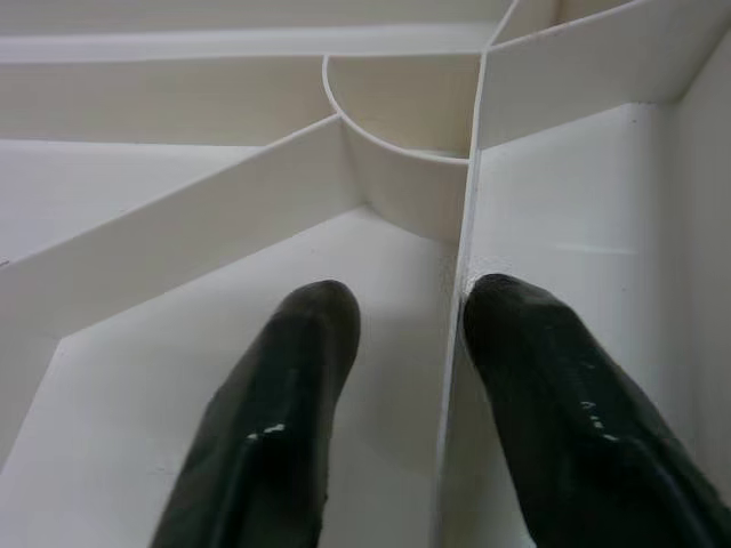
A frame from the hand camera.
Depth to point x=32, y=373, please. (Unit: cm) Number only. 15.1
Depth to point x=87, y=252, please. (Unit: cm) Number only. 14.0
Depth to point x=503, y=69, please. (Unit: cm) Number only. 12.2
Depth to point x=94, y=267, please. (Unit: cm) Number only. 14.2
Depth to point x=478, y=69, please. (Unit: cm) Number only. 12.4
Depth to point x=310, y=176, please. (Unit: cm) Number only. 13.6
